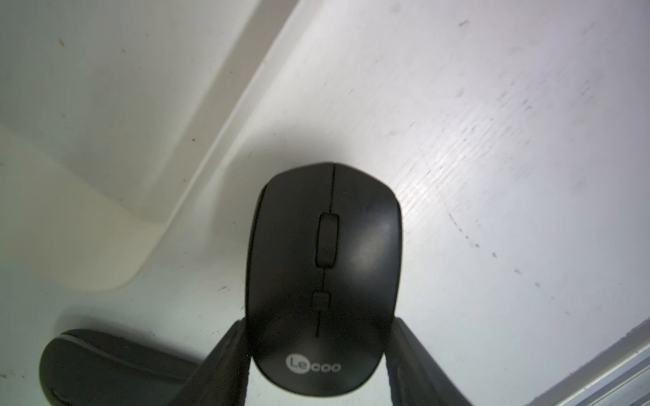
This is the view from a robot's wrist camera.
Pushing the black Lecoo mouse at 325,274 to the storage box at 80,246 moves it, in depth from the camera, farther
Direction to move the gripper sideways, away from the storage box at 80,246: right.
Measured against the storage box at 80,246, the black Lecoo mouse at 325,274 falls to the right in the image.
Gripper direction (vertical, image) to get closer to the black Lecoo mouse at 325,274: up.
